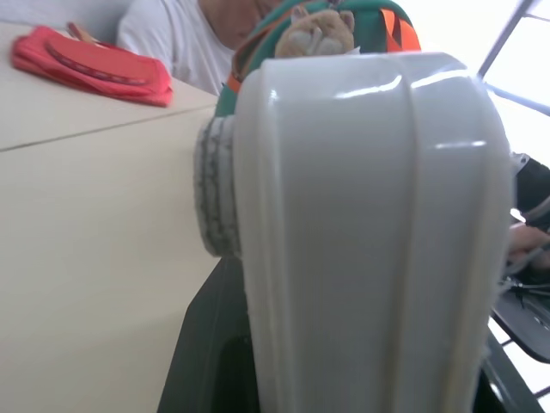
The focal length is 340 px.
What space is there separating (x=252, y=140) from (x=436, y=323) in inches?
1.76

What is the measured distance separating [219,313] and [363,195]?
0.110ft

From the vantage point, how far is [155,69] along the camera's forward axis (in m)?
0.551

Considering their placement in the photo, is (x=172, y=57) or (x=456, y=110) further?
(x=172, y=57)

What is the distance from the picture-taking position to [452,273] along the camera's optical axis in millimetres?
57

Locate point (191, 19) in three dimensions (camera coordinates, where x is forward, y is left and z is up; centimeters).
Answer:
(80.4, 20.1, 45.3)

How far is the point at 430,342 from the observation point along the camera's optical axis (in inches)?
2.37

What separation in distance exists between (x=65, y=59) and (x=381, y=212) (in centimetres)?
51.4

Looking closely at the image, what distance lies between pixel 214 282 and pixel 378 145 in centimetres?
4.2

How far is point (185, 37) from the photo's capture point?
31.86 inches

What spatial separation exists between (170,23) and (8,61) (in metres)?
0.458

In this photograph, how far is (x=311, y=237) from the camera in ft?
0.181

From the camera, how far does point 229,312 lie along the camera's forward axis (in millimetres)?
62

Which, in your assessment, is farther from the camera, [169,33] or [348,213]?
[169,33]

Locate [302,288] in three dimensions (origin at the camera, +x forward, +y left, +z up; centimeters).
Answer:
(5.7, -0.5, -1.3)

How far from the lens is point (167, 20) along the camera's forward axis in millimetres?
779

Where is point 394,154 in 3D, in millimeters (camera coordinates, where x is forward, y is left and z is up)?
(54, -19, 9)

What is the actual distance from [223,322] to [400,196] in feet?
0.124

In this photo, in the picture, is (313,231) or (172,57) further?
(172,57)

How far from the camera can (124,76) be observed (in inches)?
18.52

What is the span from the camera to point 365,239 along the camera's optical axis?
0.183ft
